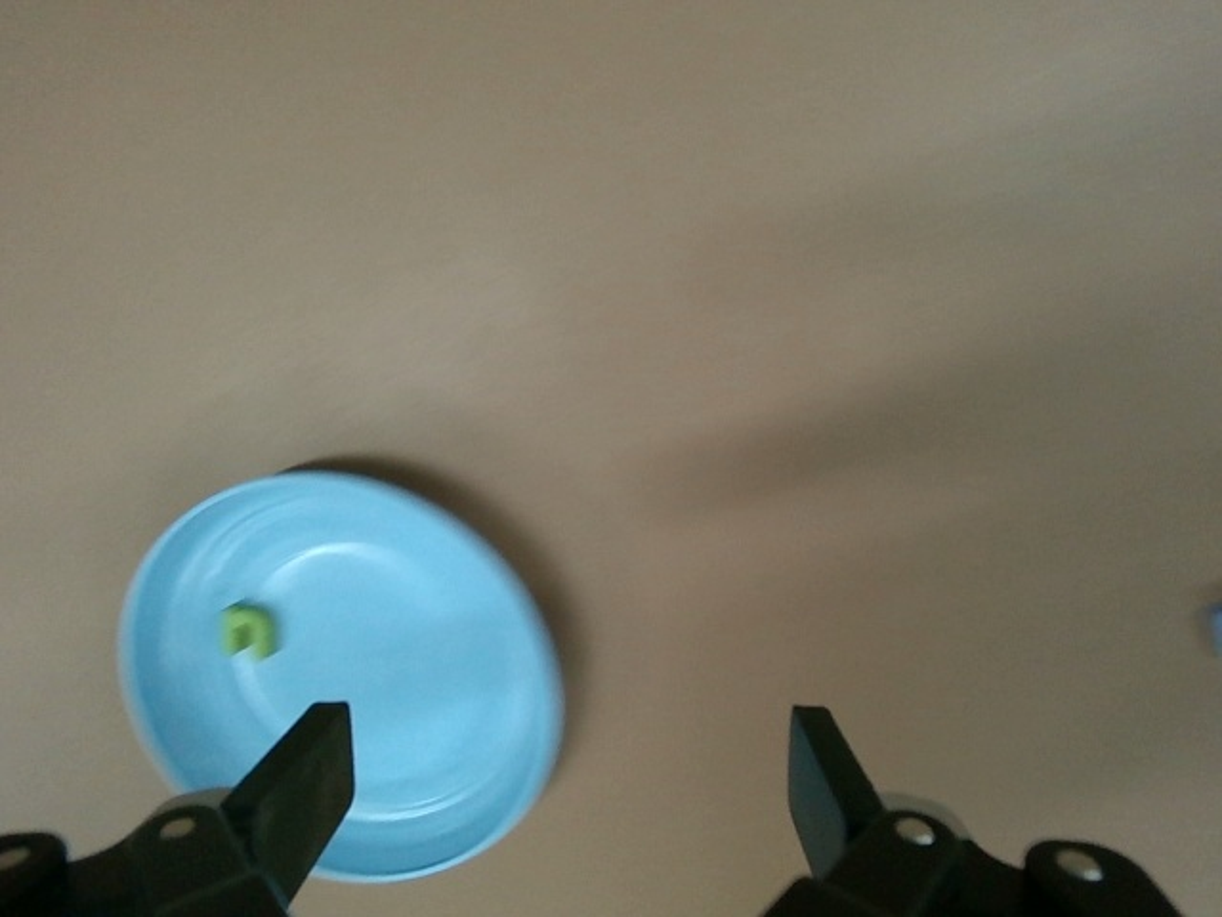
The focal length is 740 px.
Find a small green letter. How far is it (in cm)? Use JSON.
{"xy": [245, 627], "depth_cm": 34.3}
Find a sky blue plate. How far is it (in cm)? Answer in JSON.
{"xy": [411, 734], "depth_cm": 35.0}
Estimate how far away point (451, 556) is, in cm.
32.3
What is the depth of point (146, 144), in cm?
30.1
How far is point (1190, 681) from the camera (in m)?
0.31
